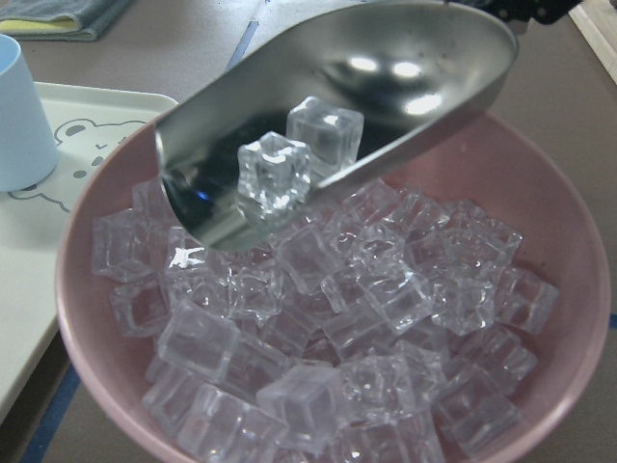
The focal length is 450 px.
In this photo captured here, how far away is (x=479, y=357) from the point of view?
0.17m

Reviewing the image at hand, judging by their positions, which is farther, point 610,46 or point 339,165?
point 610,46

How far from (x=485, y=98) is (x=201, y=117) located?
116 mm

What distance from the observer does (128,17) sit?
493 mm

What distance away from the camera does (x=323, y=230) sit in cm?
21.5

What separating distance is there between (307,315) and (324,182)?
6.5cm

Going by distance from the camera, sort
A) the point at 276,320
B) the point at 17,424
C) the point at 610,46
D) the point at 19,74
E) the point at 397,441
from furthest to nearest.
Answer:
the point at 610,46, the point at 19,74, the point at 17,424, the point at 276,320, the point at 397,441

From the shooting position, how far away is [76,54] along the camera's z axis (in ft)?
1.45

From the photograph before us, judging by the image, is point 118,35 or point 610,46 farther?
point 118,35

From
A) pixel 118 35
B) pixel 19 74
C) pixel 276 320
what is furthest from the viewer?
pixel 118 35

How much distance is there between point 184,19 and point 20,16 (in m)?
0.17

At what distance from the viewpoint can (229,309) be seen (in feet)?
0.60

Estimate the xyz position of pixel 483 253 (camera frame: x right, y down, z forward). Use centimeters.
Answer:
(7.8, 0.9, 20.1)

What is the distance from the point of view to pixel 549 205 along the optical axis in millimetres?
200

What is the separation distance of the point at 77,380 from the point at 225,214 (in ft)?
0.45

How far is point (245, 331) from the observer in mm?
183

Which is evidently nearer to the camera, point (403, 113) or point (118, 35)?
point (403, 113)

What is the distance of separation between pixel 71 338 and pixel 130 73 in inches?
13.59

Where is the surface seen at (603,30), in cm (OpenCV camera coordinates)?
(28.9, -20.1, 43.8)

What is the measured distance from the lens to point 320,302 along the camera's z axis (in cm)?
19.9

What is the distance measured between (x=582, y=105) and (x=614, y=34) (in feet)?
0.38

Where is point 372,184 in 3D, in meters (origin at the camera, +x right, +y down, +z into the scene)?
(0.033, -0.026, 0.234)

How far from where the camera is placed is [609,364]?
23.4 cm
